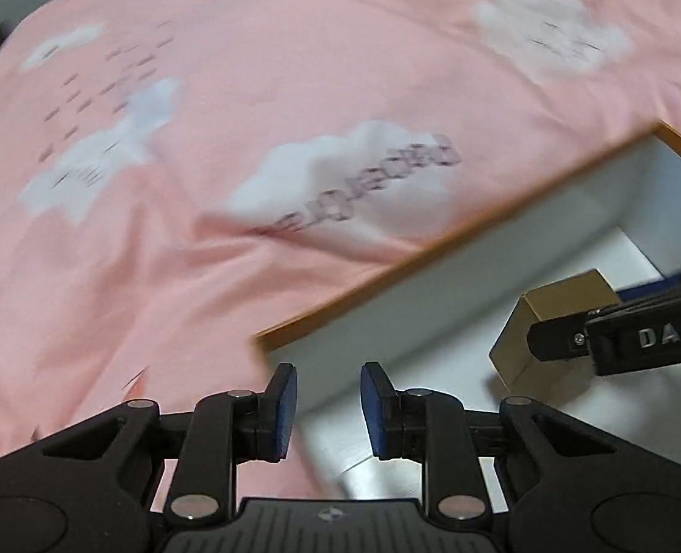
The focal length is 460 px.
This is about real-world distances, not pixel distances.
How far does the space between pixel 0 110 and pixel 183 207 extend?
0.481 metres

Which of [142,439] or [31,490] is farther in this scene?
[142,439]

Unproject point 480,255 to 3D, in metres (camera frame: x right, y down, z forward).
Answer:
(0.075, -0.011, 0.235)

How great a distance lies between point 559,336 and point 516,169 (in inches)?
6.83

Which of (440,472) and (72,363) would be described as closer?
(440,472)

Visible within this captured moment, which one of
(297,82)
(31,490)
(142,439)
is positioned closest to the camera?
(31,490)

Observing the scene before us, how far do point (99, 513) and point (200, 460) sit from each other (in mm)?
23

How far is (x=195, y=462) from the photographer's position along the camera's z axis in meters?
0.072

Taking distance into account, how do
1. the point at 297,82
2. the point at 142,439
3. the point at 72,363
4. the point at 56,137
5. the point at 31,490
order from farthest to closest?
the point at 56,137
the point at 297,82
the point at 72,363
the point at 142,439
the point at 31,490

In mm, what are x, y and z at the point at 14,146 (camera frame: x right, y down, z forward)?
(-425, -168, 466)

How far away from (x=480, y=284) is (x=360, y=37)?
0.229 m

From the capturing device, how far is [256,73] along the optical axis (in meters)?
0.346

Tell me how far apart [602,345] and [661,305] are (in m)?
0.030

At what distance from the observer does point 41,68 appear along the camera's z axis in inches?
21.95

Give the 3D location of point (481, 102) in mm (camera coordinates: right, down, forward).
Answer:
(109, -133, 321)

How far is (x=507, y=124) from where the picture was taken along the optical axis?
0.316 metres

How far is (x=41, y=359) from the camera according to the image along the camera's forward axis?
0.967 ft

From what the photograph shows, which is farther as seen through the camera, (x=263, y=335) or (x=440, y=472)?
(x=263, y=335)

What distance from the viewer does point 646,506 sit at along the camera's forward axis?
5.1 centimetres

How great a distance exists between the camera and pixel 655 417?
9.70 inches

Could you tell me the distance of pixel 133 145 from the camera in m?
0.373

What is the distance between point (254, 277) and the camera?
1.046ft

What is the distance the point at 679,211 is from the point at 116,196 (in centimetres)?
43.4
